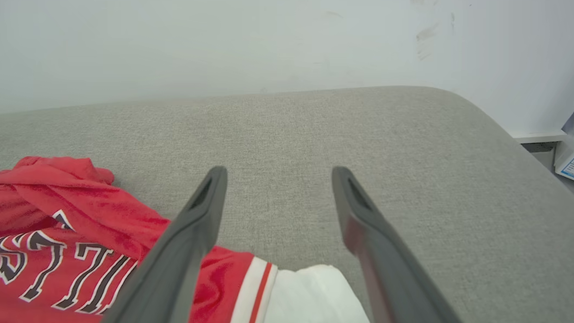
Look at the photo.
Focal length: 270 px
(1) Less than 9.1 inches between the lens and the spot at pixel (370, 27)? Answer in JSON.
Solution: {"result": false}
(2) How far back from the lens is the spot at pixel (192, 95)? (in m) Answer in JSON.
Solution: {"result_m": 0.595}
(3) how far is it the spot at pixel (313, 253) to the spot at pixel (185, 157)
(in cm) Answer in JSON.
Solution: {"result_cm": 17.3}
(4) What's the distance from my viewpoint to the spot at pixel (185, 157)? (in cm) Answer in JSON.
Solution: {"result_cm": 28.9}
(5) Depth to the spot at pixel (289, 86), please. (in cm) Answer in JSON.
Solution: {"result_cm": 60.3}
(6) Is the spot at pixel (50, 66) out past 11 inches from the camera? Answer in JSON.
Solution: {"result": true}
